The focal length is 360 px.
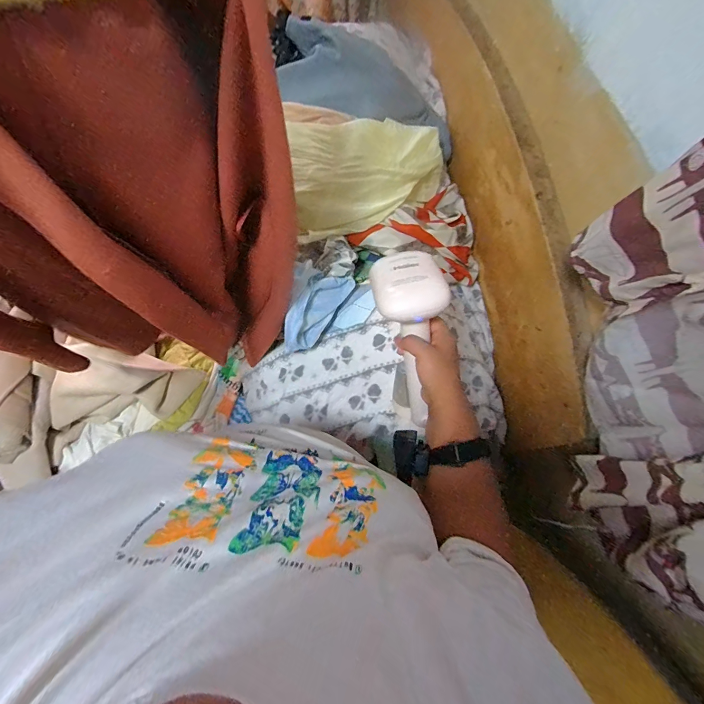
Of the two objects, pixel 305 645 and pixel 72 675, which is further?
pixel 305 645

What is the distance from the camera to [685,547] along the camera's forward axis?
0.41 meters

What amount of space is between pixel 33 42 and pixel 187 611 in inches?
18.16

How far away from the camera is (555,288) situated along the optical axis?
0.62m

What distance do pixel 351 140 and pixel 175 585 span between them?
0.79 m

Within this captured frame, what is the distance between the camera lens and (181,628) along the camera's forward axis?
186mm

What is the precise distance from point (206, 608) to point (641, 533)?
22.88 inches

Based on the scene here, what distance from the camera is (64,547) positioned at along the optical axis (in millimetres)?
227

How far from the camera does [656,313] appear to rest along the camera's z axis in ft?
1.60

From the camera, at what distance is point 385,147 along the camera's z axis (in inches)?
29.87

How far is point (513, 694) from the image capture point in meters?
0.20

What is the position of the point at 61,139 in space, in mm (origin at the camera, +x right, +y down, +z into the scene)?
(-301, -220, 371)

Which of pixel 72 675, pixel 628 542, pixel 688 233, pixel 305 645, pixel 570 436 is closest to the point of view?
pixel 72 675

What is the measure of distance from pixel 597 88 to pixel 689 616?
715 millimetres

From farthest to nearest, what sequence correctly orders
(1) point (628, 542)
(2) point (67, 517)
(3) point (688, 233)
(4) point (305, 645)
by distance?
(1) point (628, 542) > (3) point (688, 233) > (2) point (67, 517) > (4) point (305, 645)

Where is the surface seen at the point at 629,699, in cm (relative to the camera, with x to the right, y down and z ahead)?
(36.8, 46.1, 47.4)

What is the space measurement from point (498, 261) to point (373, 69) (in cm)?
49.8

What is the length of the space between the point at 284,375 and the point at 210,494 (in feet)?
1.59

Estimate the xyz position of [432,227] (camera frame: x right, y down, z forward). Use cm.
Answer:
(17.4, -27.1, 77.9)

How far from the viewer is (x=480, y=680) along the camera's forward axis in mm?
199

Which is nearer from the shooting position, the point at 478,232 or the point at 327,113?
the point at 327,113

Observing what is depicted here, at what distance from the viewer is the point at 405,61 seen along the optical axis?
923 mm
